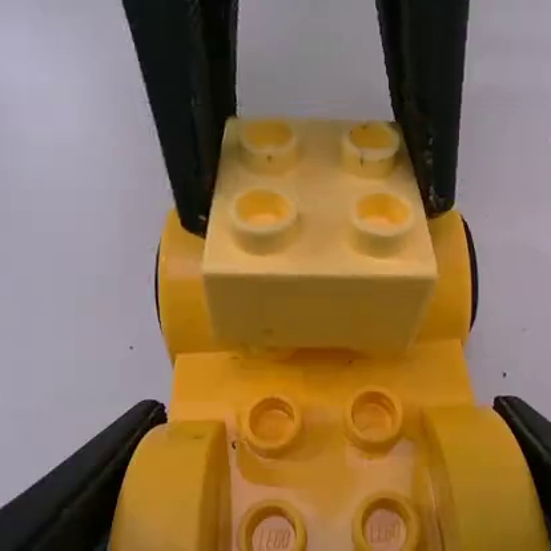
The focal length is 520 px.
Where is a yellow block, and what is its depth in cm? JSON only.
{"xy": [320, 258], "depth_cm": 7.4}
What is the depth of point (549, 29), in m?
0.194
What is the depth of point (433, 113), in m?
0.078
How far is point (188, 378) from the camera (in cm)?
9.1
